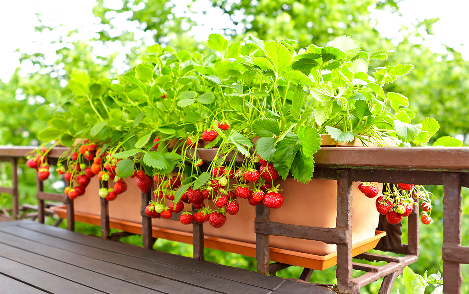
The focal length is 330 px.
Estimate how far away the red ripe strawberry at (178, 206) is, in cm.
87.7
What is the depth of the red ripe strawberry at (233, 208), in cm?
79.2
